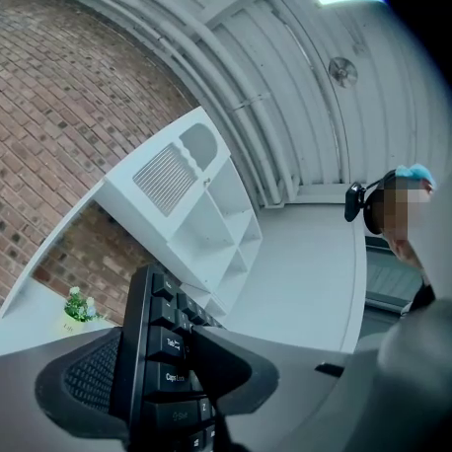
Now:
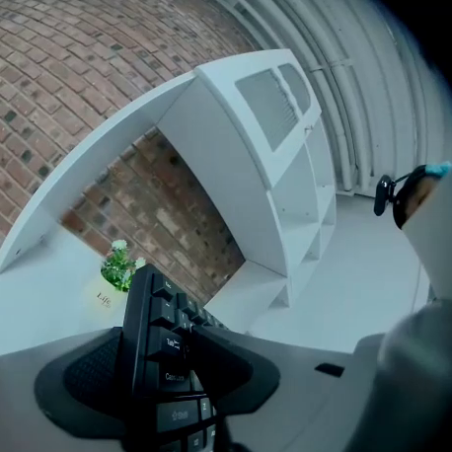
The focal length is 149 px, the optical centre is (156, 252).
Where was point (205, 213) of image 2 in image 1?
[142, 254]
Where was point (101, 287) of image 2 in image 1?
[65, 320]
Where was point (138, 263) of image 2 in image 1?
[88, 301]
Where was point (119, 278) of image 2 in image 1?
[77, 313]
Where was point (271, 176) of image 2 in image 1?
[166, 233]
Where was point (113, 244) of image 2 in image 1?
[70, 290]
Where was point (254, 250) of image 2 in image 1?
[183, 276]
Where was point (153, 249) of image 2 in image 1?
[104, 287]
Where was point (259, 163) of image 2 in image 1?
[154, 228]
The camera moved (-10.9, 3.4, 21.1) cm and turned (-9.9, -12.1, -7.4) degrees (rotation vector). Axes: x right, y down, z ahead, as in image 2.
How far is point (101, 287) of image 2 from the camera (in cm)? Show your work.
In image 1: (65, 320)
Lens distortion: too large to triangulate
Estimated depth ≈ 34.8 cm
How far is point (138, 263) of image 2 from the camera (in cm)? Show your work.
In image 1: (88, 301)
Lens distortion: too large to triangulate
Estimated depth ≈ 36.6 cm
